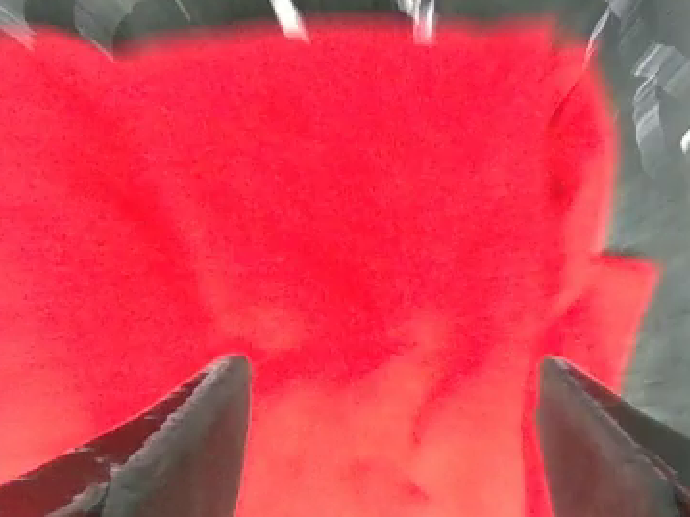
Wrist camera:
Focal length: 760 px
Operator: At what distance from the camera does the spot at pixel 220,93 appear (meters)? Tell me briefly.
Robot: 0.187m from the camera.
Operator: Is it more than 0.1m from the camera to the spot at pixel 560,387?
Robot: yes
Operator: Range to the spot at pixel 323,177 (meters)? Answer in a sentence.
Robot: That's 0.191m.
Operator: in the picture how much farther away the spot at pixel 410,408 is than the spot at pixel 646,498
In meters, please. Tell me briefly.
Robot: by 0.122m
Operator: Checking: how far is the spot at pixel 125,85 from my camera right now (meters)? Answer in a sentence.
Robot: It's 0.186m away.
Operator: What distance is there between the spot at pixel 646,498 and the spot at pixel 220,93 (meters)? Tell me briefly.
Robot: Somewhere around 0.140m.
Operator: the depth at the spot at pixel 89,131 (meters)? Answer in a sentence.
Robot: Its depth is about 0.189m.
